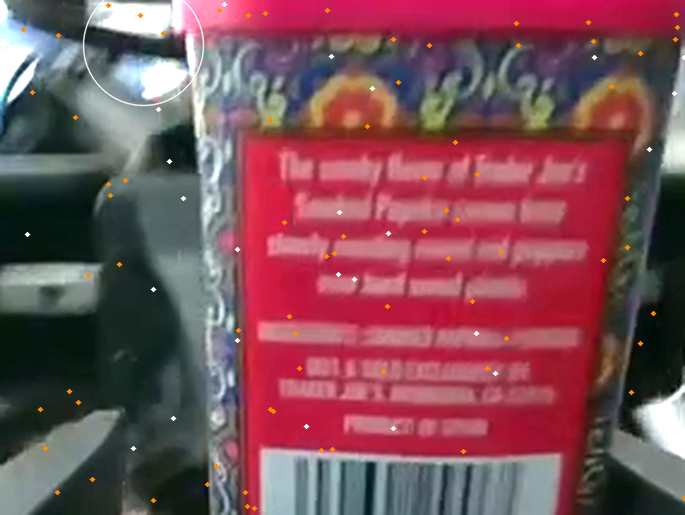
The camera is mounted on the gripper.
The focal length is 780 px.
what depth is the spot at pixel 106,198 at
Its depth is about 0.174 metres.
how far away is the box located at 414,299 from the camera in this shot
The depth is 0.077 metres.
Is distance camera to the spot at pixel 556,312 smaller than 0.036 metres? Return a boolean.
False
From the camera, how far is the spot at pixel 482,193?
Close to 0.075 metres.
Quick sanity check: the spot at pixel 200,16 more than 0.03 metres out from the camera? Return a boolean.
True
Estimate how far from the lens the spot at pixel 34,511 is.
The camera is 0.073 metres from the spot at pixel 34,511.
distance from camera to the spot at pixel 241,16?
I'd say 0.070 metres.
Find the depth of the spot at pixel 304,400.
The spot at pixel 304,400 sits about 0.080 metres away.
